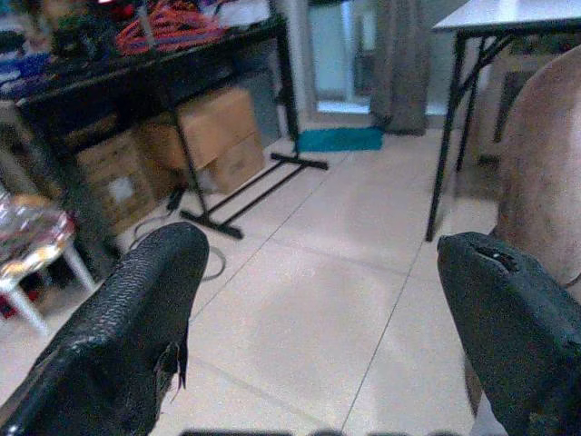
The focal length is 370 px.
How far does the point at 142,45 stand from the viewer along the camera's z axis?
48.17 inches

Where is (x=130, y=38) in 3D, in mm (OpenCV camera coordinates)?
(-555, -596, 1220)

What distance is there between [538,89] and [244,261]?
101.3 cm

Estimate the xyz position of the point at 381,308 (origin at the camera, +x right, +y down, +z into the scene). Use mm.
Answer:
(252, 270, 1100)

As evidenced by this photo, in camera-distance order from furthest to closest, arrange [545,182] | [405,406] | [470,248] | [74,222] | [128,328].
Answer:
[74,222]
[405,406]
[545,182]
[470,248]
[128,328]

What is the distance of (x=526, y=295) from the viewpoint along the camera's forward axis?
0.07 metres

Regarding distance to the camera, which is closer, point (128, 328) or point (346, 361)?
point (128, 328)

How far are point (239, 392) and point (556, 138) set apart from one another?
34.67 inches

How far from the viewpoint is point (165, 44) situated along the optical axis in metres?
1.23

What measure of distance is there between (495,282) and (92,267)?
1.49 metres

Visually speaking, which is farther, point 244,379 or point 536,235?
point 244,379

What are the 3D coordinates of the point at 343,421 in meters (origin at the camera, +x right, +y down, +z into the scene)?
(0.109, 0.478, 0.861)

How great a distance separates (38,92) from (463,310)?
1.26 metres

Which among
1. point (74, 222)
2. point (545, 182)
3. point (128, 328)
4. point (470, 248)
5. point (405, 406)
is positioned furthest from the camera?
point (74, 222)

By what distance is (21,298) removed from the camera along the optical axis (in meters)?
1.11

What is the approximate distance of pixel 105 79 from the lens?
114.0 centimetres

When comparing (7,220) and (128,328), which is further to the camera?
(7,220)

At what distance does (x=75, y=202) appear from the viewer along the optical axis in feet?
3.82

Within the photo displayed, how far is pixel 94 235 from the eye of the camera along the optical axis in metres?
1.23

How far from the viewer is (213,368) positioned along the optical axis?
3.325ft

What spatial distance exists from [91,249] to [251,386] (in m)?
0.73

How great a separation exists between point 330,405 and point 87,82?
113.4 centimetres

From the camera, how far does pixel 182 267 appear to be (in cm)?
7.8
